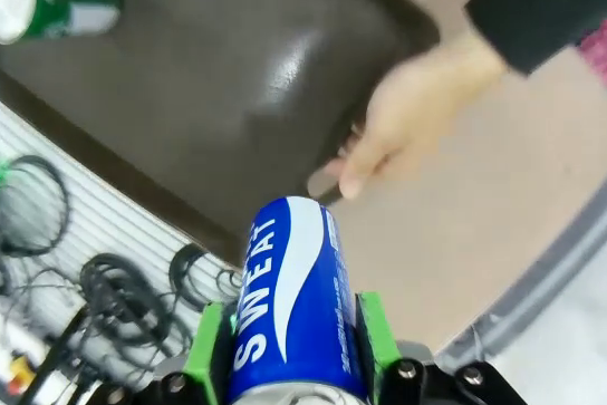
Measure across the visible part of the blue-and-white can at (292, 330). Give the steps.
Actual span ≈ 4.1 cm
Edges: (236, 323), (354, 339)
Span in pixels = √((354 - 236)² + (339 - 323)²) = 119 px
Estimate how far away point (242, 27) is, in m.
0.32
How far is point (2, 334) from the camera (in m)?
0.83
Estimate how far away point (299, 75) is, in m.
0.34
